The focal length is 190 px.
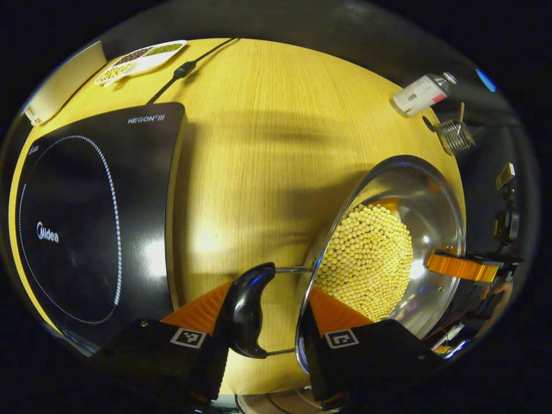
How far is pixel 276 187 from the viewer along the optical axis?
17.2cm

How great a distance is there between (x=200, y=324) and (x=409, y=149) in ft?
1.215

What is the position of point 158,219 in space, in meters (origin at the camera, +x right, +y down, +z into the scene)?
(-0.072, 0.008, 0.097)

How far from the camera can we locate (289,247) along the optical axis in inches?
6.60

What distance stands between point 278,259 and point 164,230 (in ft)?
0.340

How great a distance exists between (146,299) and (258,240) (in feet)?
0.359

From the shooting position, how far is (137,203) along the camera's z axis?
9.4 centimetres

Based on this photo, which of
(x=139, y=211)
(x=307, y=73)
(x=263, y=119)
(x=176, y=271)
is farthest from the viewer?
(x=307, y=73)

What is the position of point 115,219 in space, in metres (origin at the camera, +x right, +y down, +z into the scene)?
(-0.105, 0.008, 0.087)

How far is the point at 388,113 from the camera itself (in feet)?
0.817

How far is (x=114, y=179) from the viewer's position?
0.294 feet

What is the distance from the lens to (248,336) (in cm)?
8.5

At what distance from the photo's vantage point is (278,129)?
0.183 meters

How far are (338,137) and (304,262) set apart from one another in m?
0.169

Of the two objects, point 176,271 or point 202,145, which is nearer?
point 176,271

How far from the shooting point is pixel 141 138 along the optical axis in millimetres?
99

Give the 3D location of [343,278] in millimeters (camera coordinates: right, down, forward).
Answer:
(69, 81, 163)

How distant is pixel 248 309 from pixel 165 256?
0.207 ft

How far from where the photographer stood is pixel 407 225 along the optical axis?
0.193 meters

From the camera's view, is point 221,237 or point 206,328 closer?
point 206,328

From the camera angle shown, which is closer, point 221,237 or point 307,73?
point 221,237

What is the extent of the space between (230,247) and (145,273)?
0.259 ft

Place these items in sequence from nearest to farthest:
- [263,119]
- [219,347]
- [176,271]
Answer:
[219,347]
[176,271]
[263,119]
